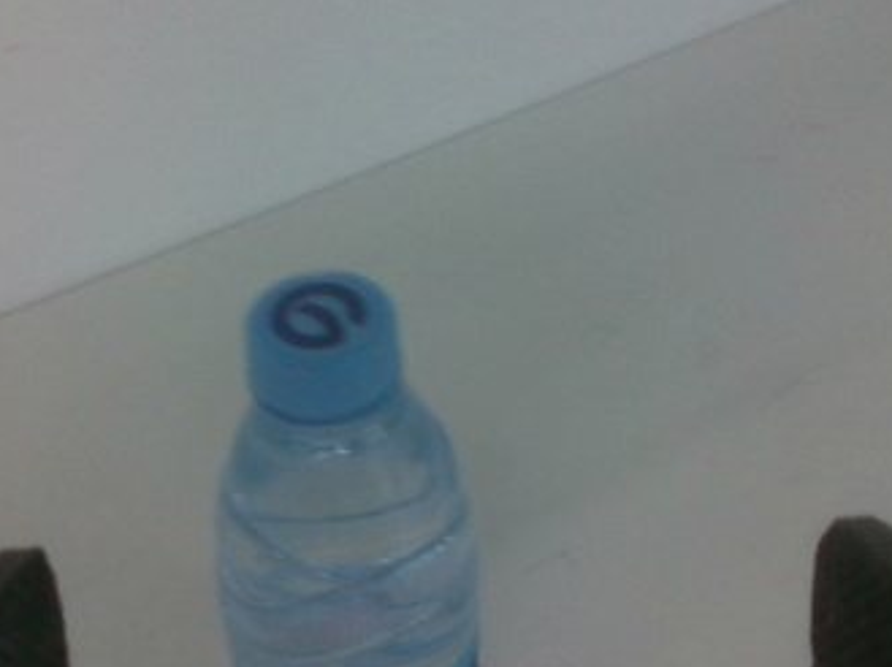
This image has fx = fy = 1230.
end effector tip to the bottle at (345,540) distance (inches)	5.8
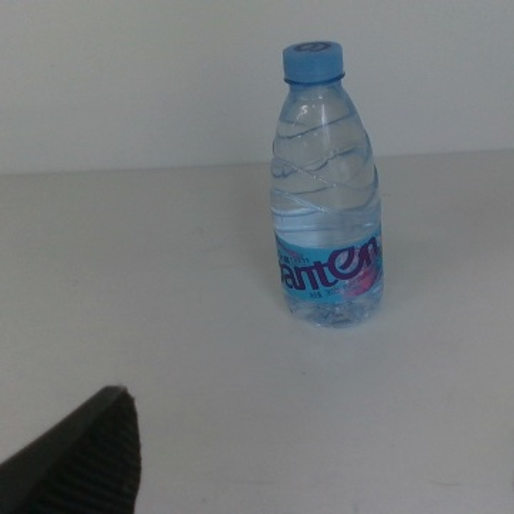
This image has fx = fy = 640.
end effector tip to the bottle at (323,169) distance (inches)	9.5
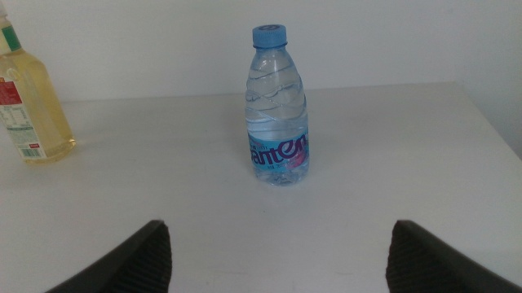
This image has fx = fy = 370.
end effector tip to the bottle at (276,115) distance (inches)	9.7
